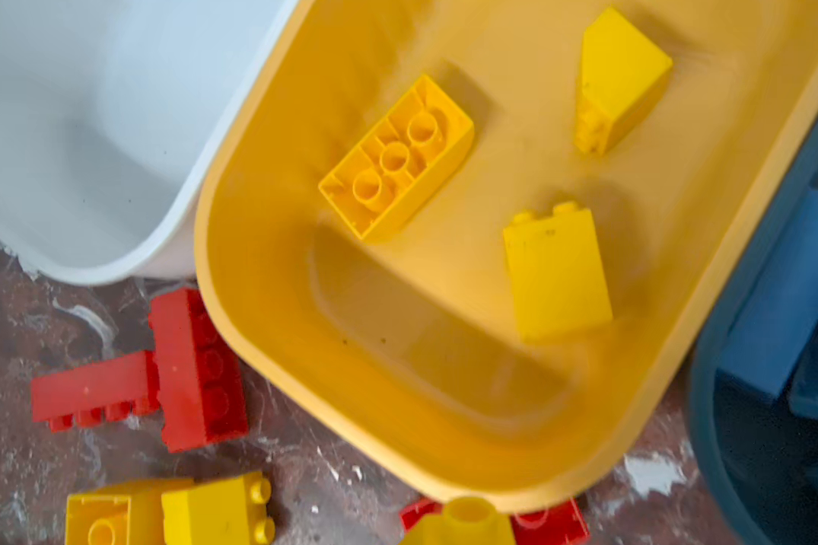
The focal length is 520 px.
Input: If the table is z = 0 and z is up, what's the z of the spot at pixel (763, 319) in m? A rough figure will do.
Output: ~0.04m
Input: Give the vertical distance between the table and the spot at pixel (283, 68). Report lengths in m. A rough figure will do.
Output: ~0.06m
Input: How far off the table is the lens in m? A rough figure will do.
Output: ~0.22m
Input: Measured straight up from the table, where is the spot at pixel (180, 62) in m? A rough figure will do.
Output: ~0.00m
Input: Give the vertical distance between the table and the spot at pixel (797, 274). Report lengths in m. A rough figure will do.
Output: ~0.04m
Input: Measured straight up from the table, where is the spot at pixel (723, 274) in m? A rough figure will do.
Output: ~0.07m
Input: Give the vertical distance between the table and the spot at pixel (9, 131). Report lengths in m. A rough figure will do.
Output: ~0.03m
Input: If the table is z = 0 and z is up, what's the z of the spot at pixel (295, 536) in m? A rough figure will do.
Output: ~0.00m
